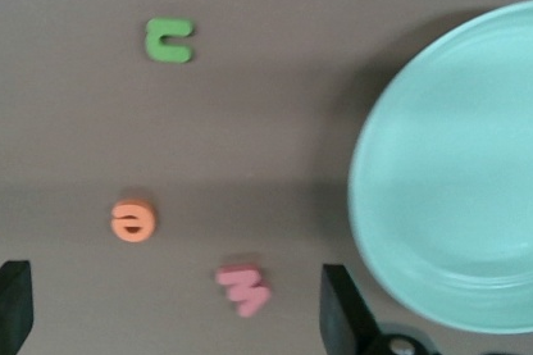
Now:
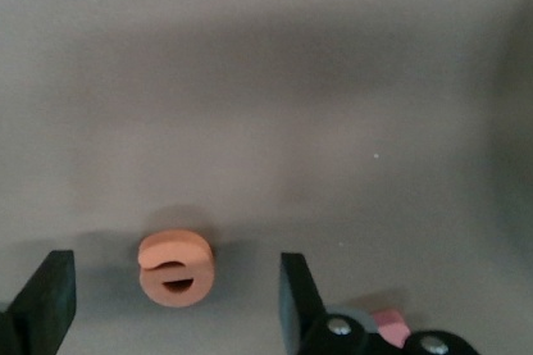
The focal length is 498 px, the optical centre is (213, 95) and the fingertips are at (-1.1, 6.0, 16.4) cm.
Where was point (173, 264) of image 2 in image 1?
[131, 217]
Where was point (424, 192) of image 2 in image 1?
[275, 199]
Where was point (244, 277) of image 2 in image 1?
[171, 230]
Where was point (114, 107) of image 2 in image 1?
[111, 128]
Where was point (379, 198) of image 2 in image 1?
[250, 199]
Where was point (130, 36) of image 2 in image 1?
[123, 94]
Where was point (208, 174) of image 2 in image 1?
[157, 171]
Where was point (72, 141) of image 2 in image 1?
[86, 143]
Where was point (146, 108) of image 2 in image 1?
[128, 131]
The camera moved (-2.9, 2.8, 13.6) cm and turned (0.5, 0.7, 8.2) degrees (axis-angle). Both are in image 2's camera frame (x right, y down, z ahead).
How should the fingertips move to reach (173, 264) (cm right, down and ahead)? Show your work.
Same point in image 1: (131, 217)
Lens distortion: small
Without the rotation = (131, 217) rotated by (-0.5, -0.7, -8.2) degrees = (143, 233)
Parallax in y = 233 - 264 = -31 px
Pixels from centre = 233 - 95 = 138 px
Depth = (focal length · move down - pixels from centre · move ahead) / parallax = (498 · 2.8 - 138 · 13.6) / (-31) = (1394.4 - 1876.8) / (-31) = -482.4 / (-31) = 15.6 cm
Right of the camera = (x - centre x) · depth / focal length = (173 - 213) · 15.6 / 498 = -1.3 cm
Down from the camera = (y - centre y) · depth / focal length = (264 - 95) · 15.6 / 498 = 5.3 cm
From the fingertips = (right, down, depth) - fingertips = (-1.3, 5.3, 15.6) - (-1.1, 6.0, 16.4) = (-0.2, -0.7, -0.8) cm
Would closing now pinch that exact spot? yes
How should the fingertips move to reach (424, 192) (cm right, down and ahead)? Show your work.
Same point in image 1: (275, 199)
Lens distortion: small
Without the rotation = (275, 199) rotated by (-0.5, -0.7, -8.2) degrees = (283, 194)
Parallax in x = 283 - 424 = -141 px
Pixels from centre = 283 - 213 = 70 px
Depth = (focal length · move right - pixels from centre · move ahead) / parallax = (498 · (-2.9) - 70 · 13.6) / (-141) = (-1444.2 - 952) / (-141) = -2396.2 / (-141) = 17.0 cm
Right of the camera = (x - centre x) · depth / focal length = (424 - 213) · 17.0 / 498 = 7.2 cm
Down from the camera = (y - centre y) · depth / focal length = (192 - 95) · 17.0 / 498 = 3.3 cm
From the fingertips = (right, down, depth) - fingertips = (7.2, 3.3, 17.0) - (-1.1, 6.0, 16.4) = (8.3, -2.7, 0.6) cm
Would closing now pinch that exact spot? no
